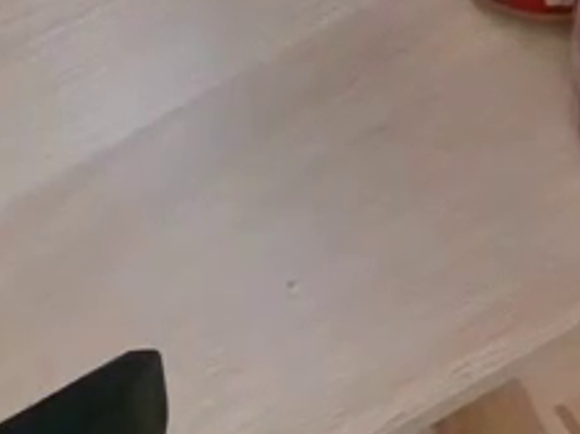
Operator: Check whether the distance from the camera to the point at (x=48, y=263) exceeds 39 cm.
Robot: no
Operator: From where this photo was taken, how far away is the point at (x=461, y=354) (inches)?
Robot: 7.1 in or so.
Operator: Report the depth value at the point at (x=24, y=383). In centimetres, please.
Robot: Around 20.8 cm.
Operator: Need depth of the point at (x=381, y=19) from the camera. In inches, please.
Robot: It's about 9.1 in away.
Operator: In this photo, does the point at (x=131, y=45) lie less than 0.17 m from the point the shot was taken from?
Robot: no
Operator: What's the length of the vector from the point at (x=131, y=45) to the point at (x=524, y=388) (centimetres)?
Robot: approx 19.0 cm
